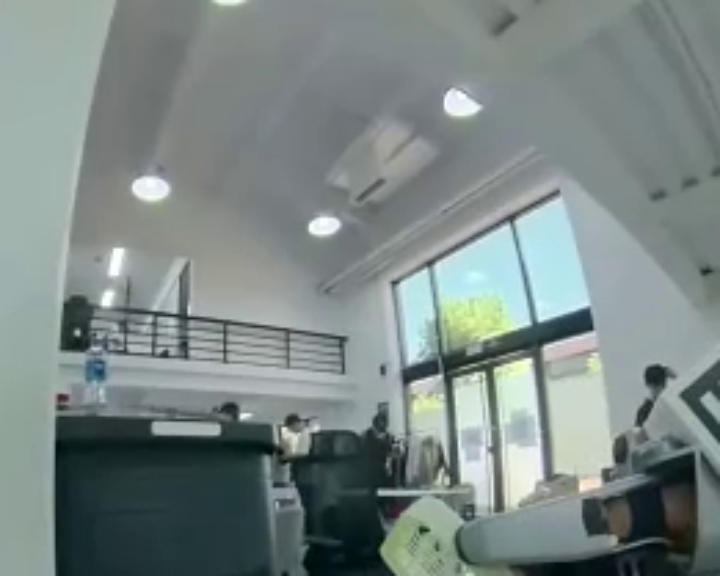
depth order the point at 508,480 vs the basket at 437,563 - farther: The point at 508,480.
distance camera to the point at 246,315: 6.46 m.
the point at 337,75 range from camera: 5.01 m.
the point at 428,141 distance to camera: 5.93 m.
